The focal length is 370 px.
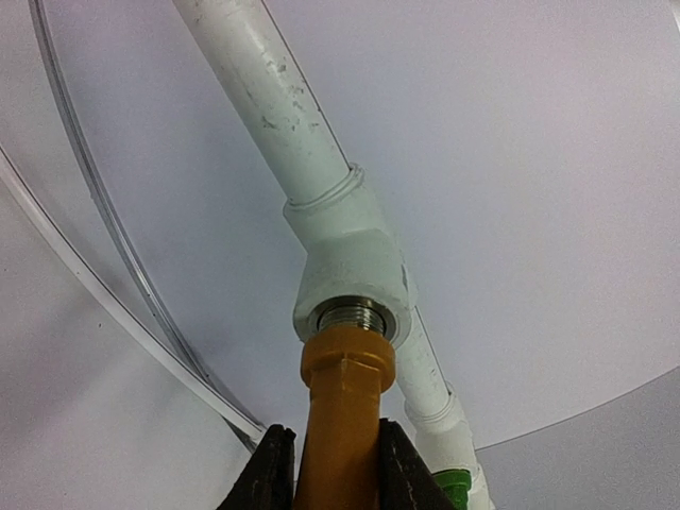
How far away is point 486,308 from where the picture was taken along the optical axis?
0.487 m

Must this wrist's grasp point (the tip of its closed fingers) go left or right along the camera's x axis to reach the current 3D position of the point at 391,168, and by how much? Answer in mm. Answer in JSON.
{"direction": "right", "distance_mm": 71}

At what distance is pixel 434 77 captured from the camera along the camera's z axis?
0.394 m

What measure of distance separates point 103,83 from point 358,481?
24.16 inches

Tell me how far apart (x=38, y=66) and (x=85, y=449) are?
1.806ft

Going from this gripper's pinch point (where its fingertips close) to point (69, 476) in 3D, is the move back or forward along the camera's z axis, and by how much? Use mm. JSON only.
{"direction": "forward", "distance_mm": 184}

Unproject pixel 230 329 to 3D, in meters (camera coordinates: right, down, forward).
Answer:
(-0.164, 0.119, 0.565)

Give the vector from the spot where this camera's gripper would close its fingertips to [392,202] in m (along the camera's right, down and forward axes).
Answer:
(0.074, -0.119, 0.363)

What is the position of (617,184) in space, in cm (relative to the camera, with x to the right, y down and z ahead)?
(39.5, -9.9, 39.4)

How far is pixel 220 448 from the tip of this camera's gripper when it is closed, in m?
0.545

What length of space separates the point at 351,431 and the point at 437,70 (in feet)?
1.402

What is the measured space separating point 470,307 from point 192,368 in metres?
0.455

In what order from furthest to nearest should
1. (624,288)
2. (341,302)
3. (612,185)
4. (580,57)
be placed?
(624,288) → (612,185) → (580,57) → (341,302)

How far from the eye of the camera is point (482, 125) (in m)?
0.405

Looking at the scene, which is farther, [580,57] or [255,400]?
[255,400]

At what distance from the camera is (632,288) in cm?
43.7

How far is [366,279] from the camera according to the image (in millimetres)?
103

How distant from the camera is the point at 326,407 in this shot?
82 mm

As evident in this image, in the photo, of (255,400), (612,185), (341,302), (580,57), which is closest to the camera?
(341,302)

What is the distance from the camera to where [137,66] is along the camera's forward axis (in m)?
0.436

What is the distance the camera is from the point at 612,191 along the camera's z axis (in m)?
0.399

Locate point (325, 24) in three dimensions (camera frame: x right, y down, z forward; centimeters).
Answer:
(-0.8, -28.3, 38.9)

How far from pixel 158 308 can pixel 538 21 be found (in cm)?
68.9

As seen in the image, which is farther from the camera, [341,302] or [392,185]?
[392,185]

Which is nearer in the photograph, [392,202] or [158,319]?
[392,202]

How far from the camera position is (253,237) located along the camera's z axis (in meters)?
0.503

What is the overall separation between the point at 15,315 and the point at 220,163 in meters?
0.326
